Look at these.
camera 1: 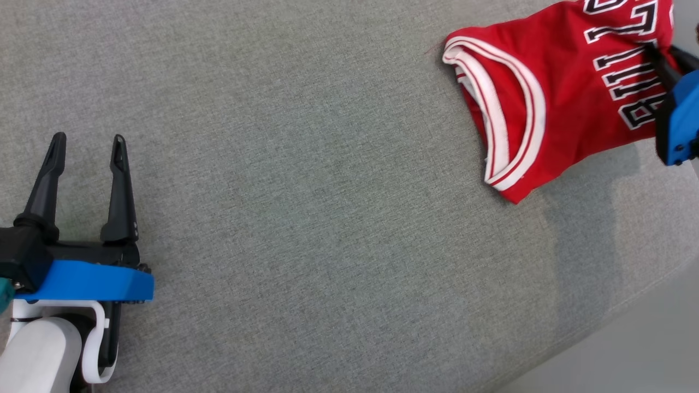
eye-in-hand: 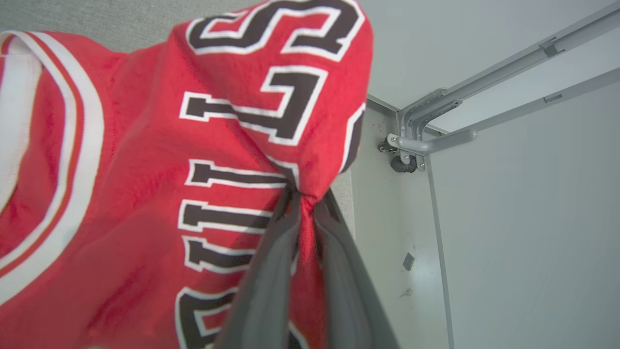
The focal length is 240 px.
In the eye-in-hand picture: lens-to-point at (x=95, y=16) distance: 16 centimeters
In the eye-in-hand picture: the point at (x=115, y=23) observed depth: 17 centimeters
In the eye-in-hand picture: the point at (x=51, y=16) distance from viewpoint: 15 centimeters
